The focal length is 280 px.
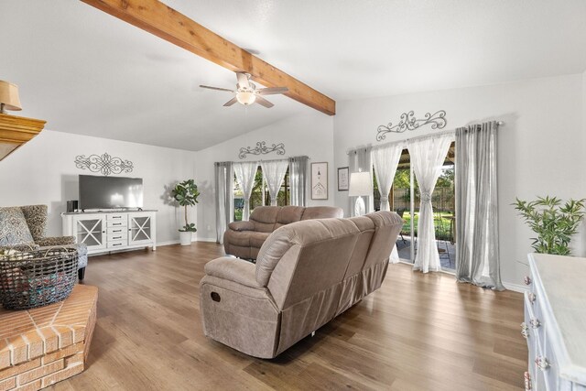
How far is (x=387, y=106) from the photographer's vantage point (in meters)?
4.79

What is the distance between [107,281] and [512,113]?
18.8 ft

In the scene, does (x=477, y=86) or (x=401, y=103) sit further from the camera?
(x=401, y=103)

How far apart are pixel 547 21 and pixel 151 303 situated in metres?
4.56

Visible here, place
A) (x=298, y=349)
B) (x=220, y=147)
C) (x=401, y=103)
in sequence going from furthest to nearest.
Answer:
(x=220, y=147) > (x=401, y=103) > (x=298, y=349)

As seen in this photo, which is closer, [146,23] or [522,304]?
[146,23]

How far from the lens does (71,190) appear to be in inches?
213

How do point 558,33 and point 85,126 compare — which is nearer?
point 558,33

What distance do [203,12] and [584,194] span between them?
443 cm

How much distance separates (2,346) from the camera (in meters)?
1.60

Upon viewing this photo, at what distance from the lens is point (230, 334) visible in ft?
6.52

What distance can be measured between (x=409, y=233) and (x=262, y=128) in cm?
405

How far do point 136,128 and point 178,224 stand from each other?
2.63 metres

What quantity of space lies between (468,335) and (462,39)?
2.73 m

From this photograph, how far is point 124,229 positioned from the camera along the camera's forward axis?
5.68 m

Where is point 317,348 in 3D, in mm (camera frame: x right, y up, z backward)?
(184, -1157, -2121)

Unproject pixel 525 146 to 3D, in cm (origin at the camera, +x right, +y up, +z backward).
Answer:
(282, 59, -341)

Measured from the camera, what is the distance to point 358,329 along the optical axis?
243 centimetres

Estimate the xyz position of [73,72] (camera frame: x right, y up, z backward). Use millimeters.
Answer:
(-2769, 1549, -3539)

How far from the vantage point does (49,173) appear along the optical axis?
202 inches

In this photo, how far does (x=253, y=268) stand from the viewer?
76.2 inches

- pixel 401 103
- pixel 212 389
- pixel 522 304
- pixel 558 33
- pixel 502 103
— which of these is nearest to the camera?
pixel 212 389

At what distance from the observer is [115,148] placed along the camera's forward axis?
6004mm
